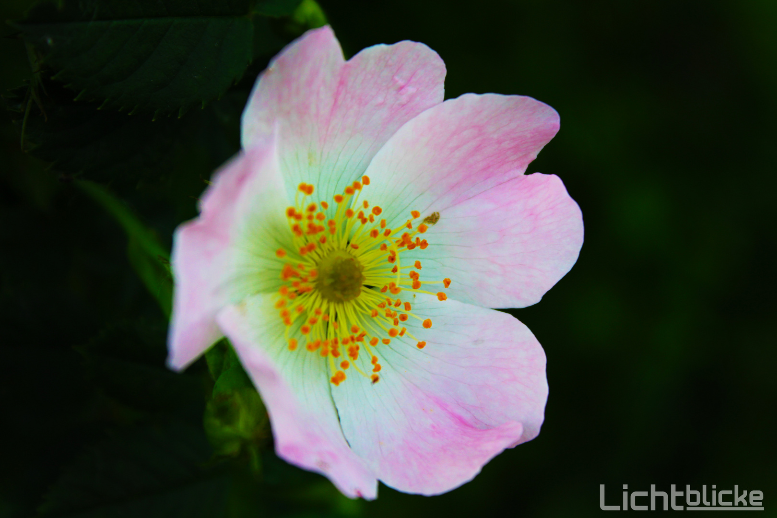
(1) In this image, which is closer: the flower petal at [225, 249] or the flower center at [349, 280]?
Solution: flower petal
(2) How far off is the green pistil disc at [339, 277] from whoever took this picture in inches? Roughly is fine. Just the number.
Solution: 4
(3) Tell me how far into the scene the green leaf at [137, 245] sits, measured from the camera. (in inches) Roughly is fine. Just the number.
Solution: 4
